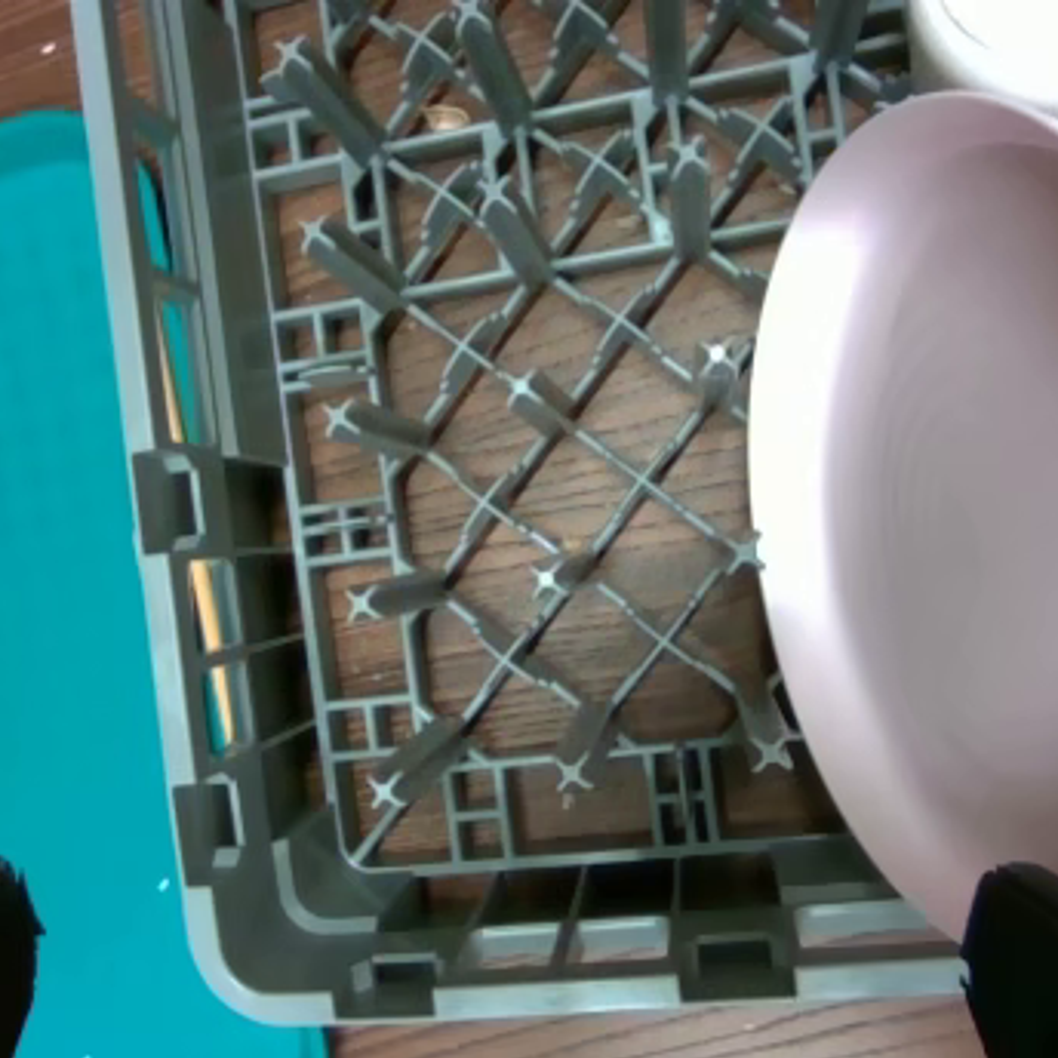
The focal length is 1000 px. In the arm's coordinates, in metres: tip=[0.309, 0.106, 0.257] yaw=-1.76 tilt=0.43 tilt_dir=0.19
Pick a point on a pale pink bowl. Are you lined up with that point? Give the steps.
Pale pink bowl: at (1038, 502)
Spot straight below the gripper: (626, 631)
Offset right in the picture ≈ 0.094 m
Offset up in the picture ≈ 0.044 m
Picture right, in the arm's axes = (cos(yaw), sin(yaw)) = (cos(-1.76), sin(-1.76)) = (-0.188, -0.982)
Picture up, in the arm's axes = (-sin(yaw), cos(yaw)) = (0.982, -0.188)
Move = offset right × picture right + offset up × picture up = 0.094 × (-0.188, -0.982) + 0.044 × (0.982, -0.188) = (0.026, -0.101) m
New position = tip + move = (0.309, 0.106) + (0.026, -0.101) = (0.335, 0.005) m
Length of the move = √(0.026² + (-0.101)²) = 0.104 m
Lined up (within 0.02 m)? 0.104 ≥ 0.02, so no
